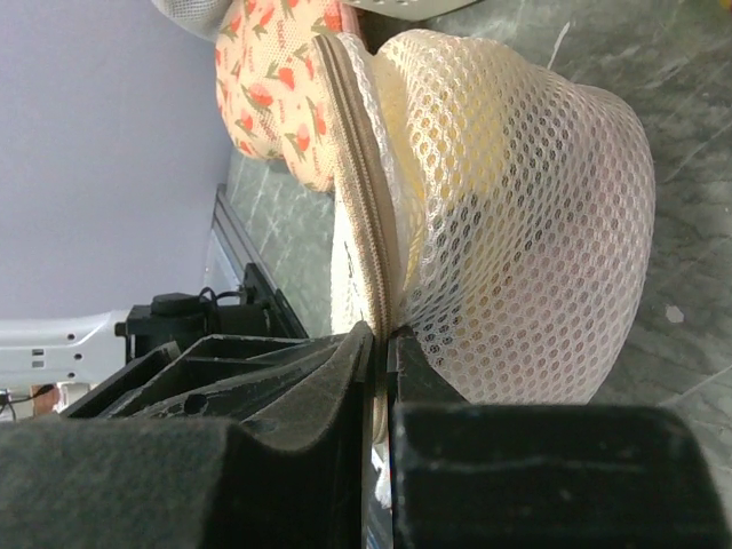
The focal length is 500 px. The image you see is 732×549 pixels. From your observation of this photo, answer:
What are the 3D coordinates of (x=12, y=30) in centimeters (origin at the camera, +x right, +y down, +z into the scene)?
(-38.6, -26.7, 56.9)

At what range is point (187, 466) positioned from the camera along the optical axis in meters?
0.033

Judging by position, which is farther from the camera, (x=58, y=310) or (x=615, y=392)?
(x=58, y=310)

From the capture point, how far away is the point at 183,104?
681mm

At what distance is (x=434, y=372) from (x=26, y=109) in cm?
69.0

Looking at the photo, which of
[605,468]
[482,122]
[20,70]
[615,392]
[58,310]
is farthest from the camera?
[58,310]

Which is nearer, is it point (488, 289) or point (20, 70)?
point (488, 289)

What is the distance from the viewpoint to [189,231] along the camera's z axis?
781mm

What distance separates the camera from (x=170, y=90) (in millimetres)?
665

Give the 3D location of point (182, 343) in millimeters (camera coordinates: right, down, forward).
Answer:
(-171, 65, 481)

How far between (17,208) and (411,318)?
27.59 inches

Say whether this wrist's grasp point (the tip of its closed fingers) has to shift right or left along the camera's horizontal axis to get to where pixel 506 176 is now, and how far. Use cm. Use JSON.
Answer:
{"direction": "right", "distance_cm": 3.4}

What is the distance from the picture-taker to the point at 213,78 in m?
0.677

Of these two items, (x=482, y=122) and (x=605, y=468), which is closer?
(x=605, y=468)

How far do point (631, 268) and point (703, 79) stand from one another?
0.089m

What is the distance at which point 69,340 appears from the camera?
458 millimetres

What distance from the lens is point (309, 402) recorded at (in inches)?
3.48

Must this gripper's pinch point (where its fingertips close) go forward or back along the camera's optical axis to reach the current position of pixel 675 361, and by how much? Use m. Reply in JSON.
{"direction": "forward", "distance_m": 0.043}

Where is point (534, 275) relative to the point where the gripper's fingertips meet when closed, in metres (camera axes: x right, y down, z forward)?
(0.046, -0.018, 0.002)

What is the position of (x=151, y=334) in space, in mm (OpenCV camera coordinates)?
(-195, 55, 470)

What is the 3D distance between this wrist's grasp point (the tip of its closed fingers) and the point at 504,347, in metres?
0.038

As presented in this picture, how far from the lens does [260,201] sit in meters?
0.614

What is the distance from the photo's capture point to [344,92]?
0.138m

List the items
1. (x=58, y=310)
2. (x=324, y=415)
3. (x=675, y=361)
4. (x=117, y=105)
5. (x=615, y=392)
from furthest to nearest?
(x=58, y=310), (x=117, y=105), (x=615, y=392), (x=675, y=361), (x=324, y=415)

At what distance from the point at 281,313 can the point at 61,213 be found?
1.206 ft

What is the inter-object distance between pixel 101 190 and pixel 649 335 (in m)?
0.699
